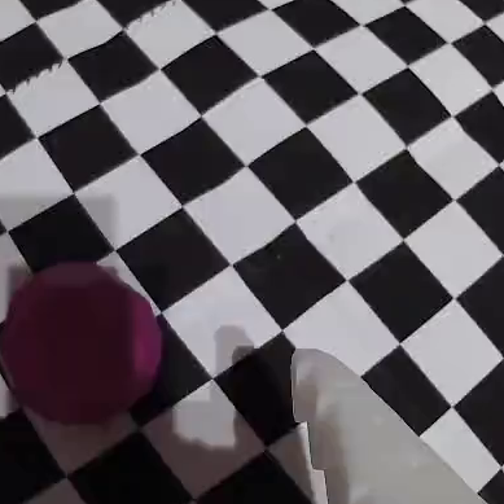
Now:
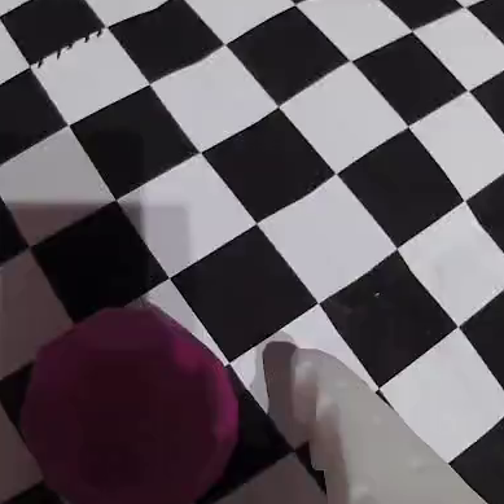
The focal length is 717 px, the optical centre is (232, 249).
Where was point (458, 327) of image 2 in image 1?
[346, 280]
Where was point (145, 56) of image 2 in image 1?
[97, 81]
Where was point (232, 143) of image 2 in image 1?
[164, 146]
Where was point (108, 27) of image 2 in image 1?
[67, 59]
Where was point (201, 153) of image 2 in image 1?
[140, 155]
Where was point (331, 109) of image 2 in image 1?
[243, 115]
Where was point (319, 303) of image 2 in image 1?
[231, 265]
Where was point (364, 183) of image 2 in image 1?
[269, 172]
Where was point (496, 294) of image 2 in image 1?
[383, 255]
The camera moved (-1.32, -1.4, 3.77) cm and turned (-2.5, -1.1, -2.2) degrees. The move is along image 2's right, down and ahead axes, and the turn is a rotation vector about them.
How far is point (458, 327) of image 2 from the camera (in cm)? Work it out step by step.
In image 1: (346, 280)
Lens distortion: too large to triangulate
Depth ~ 13.4 cm
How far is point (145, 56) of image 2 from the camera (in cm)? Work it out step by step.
In image 1: (97, 81)
Lens distortion: too large to triangulate
Depth ~ 15.6 cm
